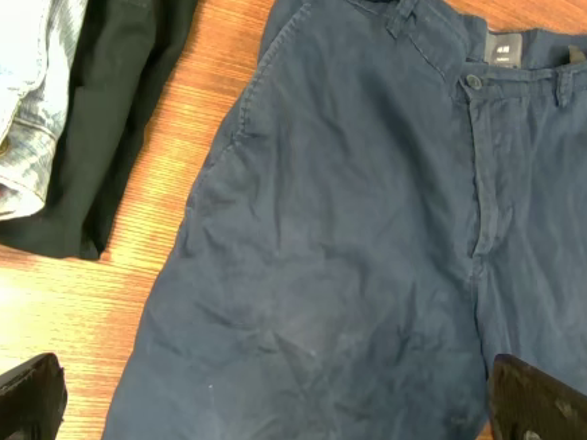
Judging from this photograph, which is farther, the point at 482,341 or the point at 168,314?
the point at 482,341

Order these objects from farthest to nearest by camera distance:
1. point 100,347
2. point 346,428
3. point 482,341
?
1. point 482,341
2. point 346,428
3. point 100,347

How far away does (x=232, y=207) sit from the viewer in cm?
31.4

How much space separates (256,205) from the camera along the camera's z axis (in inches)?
12.50

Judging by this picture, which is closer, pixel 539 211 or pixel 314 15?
pixel 314 15

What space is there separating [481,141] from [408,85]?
8.3cm

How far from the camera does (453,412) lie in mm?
364

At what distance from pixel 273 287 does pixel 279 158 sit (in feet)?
0.315

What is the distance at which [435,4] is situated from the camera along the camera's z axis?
0.374m

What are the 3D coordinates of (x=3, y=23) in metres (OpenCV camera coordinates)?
(-0.157, -0.106, 0.229)

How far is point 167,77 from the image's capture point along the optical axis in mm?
307

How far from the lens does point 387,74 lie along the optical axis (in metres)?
0.362

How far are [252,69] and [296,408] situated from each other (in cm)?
25.8

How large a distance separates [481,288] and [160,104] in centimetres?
30.0

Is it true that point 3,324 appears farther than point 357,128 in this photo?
No

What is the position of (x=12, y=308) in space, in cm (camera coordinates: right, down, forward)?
(-18.1, 5.7, 27.3)

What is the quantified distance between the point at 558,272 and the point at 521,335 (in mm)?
70

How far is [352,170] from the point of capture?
0.347 metres

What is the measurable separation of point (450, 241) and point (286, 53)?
0.668 feet

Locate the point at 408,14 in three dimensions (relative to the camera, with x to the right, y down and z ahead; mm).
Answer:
(96, -172, 367)

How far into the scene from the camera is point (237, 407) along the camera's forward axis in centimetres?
30.8

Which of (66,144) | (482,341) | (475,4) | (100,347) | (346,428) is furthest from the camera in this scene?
(475,4)

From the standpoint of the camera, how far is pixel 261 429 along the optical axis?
315 millimetres
